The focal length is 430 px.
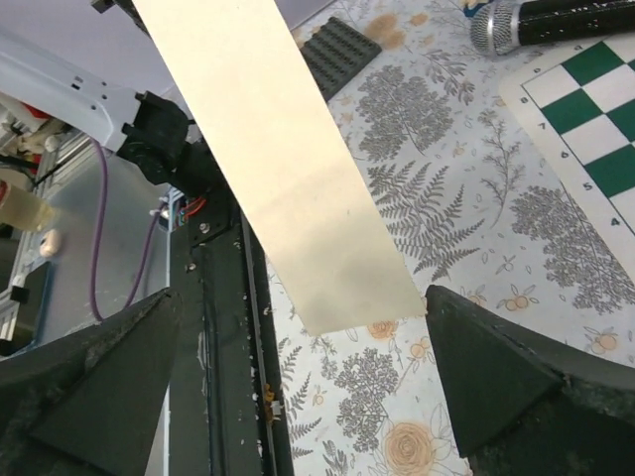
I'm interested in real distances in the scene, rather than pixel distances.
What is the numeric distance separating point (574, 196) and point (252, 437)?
0.358 meters

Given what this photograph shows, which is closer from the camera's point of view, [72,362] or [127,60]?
[72,362]

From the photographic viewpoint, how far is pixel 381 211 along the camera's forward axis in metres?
0.445

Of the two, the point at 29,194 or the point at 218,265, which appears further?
the point at 29,194

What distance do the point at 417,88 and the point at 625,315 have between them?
31.2cm

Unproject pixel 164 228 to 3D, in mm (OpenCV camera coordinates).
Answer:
(-230, -14, 636)

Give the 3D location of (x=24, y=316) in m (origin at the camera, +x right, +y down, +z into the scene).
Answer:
(-0.520, 0.140, 0.739)

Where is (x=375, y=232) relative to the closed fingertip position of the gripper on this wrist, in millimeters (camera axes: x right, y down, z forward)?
(29, -22, 29)

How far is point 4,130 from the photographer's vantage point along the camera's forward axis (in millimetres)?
1259

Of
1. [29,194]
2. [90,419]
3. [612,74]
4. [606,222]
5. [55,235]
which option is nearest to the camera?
[90,419]

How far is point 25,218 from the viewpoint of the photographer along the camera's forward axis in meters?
0.849

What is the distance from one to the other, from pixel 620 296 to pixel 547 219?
0.079 meters

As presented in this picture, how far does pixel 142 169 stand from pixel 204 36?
1.279ft

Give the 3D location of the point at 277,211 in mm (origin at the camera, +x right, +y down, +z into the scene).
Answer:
(-18, -11, 186)

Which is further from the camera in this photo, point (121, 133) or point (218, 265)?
point (218, 265)

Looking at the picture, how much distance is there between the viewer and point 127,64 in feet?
2.554

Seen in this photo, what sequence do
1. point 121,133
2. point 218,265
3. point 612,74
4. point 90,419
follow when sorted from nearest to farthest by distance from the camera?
point 90,419, point 612,74, point 121,133, point 218,265

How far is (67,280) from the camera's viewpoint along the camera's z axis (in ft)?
2.374

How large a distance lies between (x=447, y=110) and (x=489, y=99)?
0.136 feet

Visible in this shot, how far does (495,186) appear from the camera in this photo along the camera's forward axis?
39.2 centimetres

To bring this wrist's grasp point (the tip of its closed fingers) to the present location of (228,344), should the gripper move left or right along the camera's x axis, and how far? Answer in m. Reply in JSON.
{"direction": "left", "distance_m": 0.094}

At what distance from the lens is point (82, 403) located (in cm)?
8.3

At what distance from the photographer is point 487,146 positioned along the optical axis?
1.358 ft

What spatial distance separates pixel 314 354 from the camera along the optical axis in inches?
16.35

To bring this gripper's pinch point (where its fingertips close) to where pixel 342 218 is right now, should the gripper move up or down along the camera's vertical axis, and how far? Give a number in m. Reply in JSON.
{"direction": "up", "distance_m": 0.028}

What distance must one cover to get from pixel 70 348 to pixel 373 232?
0.391ft

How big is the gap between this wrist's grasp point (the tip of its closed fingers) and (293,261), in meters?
0.040
